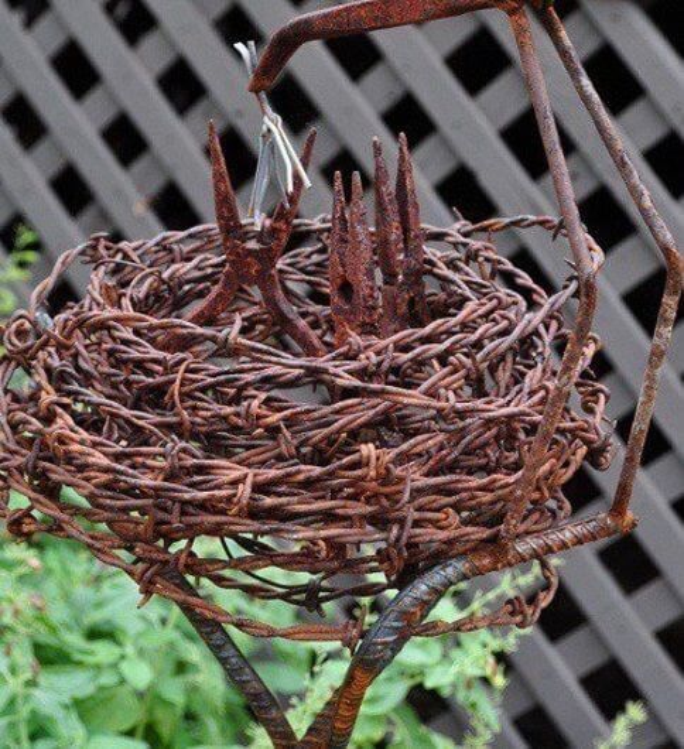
<question>Give me the width of the green leaf near (112, 710), please. (in m)</question>
<answer>Looks like 0.04 m.</answer>
<question>depth of the lattice opening near (612, 79)
(in m)</question>
<answer>It's 1.95 m away.</answer>
<question>Edge to edge, how wide is the lattice opening near (612, 79)? (in m)</question>
<answer>0.04 m</answer>
